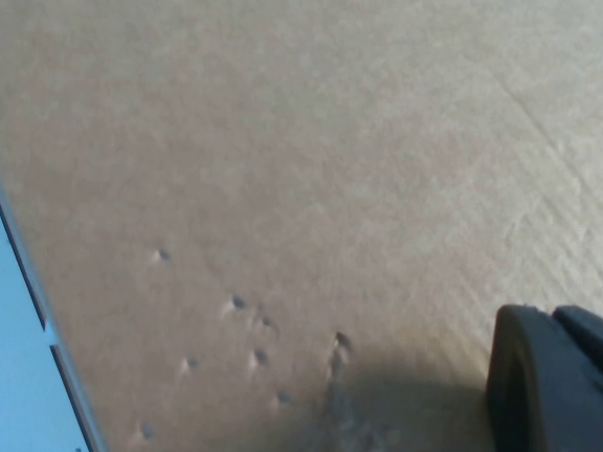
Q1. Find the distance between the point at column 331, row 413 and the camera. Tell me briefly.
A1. The point at column 331, row 413 is at a depth of 11.9 cm.

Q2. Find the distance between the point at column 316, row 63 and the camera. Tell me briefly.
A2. The point at column 316, row 63 is at a depth of 16.2 cm.

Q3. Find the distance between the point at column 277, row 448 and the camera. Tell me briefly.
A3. The point at column 277, row 448 is at a depth of 11.5 cm.

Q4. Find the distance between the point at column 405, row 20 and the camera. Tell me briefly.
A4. The point at column 405, row 20 is at a depth of 17.4 cm.

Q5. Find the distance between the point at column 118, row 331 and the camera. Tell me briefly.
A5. The point at column 118, row 331 is at a depth of 12.1 cm.

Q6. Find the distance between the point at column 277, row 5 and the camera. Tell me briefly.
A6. The point at column 277, row 5 is at a depth of 17.0 cm.

